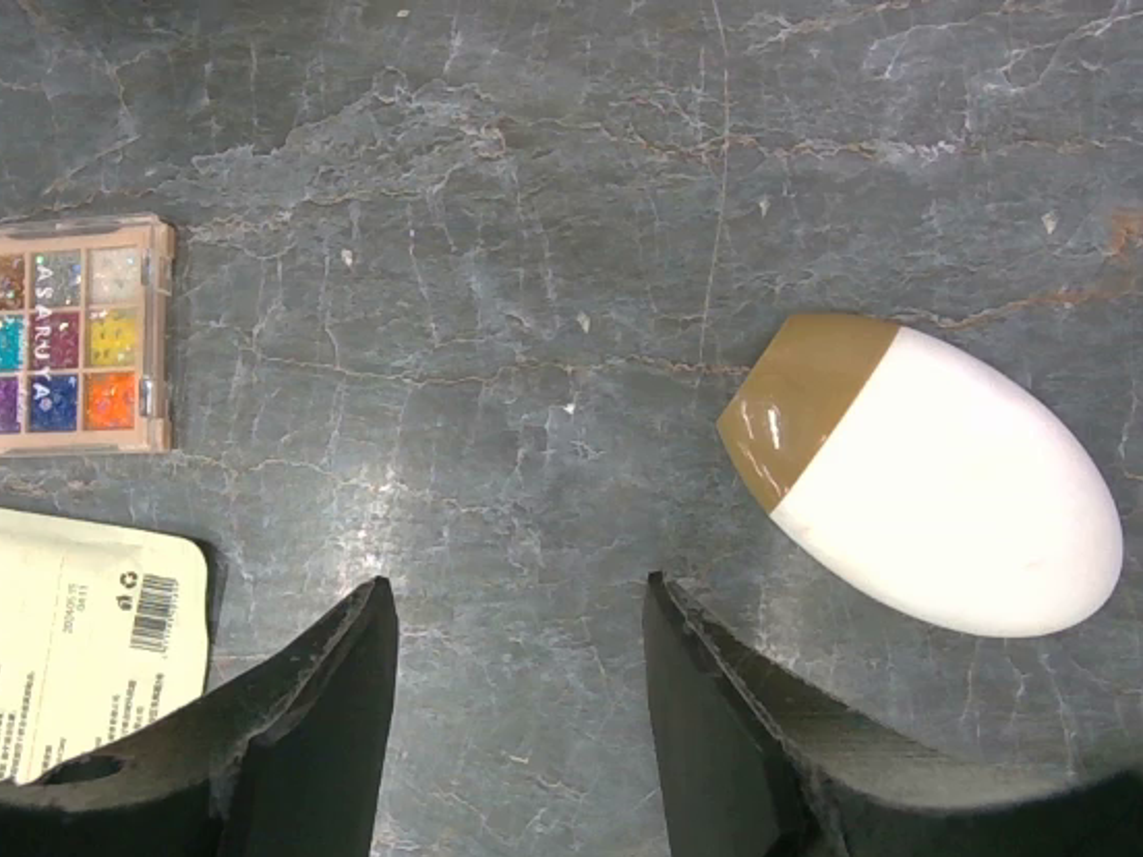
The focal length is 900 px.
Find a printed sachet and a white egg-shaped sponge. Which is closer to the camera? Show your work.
Printed sachet: pixel (27, 642), depth ≈ 26.9 cm
White egg-shaped sponge: pixel (941, 477), depth ≈ 20.9 cm
Comparison: 20.9 < 26.9
Closer: white egg-shaped sponge
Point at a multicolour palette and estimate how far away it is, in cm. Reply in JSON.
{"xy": [59, 338], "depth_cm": 27.0}
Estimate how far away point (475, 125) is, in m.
0.257
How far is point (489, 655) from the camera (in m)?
0.249
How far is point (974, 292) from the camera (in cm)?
23.2
